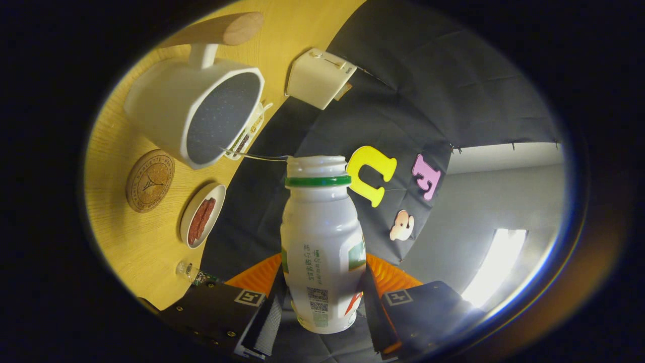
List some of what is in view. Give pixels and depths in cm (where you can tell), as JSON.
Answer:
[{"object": "small packet", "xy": [248, 132], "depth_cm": 42.0}, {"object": "white cup", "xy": [201, 113]}, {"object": "white plastic bottle", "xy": [322, 242], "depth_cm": 8.7}, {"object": "small white dish", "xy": [202, 222], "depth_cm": 33.0}, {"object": "round cork coaster", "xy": [149, 180]}, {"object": "white box", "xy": [320, 78], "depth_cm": 36.4}]

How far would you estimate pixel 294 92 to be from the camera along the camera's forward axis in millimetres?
489

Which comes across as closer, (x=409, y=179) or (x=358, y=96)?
(x=358, y=96)

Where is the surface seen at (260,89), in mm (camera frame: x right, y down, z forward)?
(-52, -88, 100)

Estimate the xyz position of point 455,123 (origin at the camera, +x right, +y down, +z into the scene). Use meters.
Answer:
(1.005, -0.579, 0.898)

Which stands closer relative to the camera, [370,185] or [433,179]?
[370,185]

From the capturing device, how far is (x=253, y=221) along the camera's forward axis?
0.69 m

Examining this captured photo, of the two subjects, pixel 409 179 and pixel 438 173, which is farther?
pixel 438 173

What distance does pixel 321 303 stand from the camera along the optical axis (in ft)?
0.31

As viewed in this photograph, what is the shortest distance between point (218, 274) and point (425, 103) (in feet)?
5.89

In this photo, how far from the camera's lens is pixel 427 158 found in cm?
111.1

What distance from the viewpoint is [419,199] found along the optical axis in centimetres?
109.4

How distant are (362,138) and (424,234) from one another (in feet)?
4.19

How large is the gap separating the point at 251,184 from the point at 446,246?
1727 millimetres

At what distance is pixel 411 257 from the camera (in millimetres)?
1312

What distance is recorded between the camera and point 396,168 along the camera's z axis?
3.233 ft

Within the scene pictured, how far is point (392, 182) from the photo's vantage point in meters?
0.98

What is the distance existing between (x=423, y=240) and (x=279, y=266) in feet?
5.56
